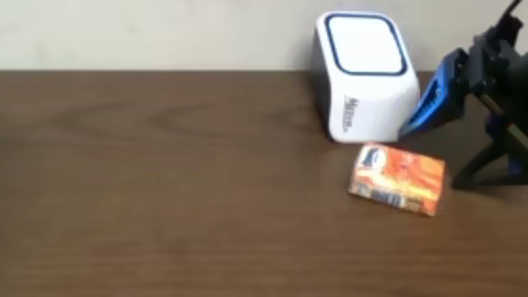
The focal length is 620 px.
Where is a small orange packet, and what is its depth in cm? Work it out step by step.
Position in the image: (396, 176)
Edge pixels: (353, 167), (441, 190)
Size in pixels = sqrt((441 - 353)^2 + (190 - 167)^2) = 91 px
Real size ≈ 7.8 cm
Depth = focal length * real size / size in pixels = 620 * 7.8 / 91 = 53.1 cm
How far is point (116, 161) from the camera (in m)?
0.522
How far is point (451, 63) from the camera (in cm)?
50.4
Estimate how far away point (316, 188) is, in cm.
53.2
